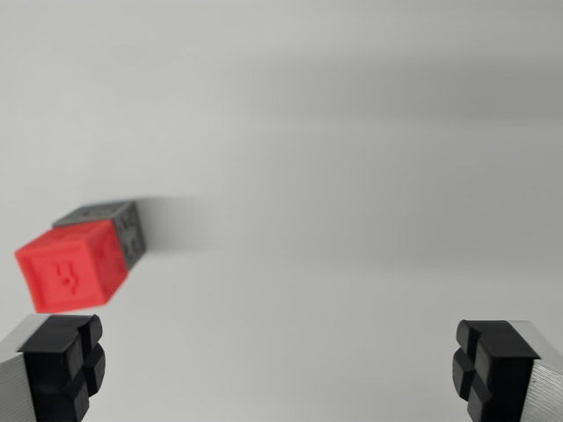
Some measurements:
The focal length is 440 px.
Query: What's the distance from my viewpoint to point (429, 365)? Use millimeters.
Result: roughly 475 millimeters
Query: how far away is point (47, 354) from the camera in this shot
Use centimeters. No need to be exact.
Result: roughly 9 centimeters
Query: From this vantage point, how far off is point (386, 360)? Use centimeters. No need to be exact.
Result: roughly 47 centimeters
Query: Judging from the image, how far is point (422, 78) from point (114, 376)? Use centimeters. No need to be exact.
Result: roughly 43 centimeters
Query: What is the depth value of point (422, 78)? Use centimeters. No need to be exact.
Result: roughly 40 centimeters
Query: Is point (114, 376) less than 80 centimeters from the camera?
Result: yes
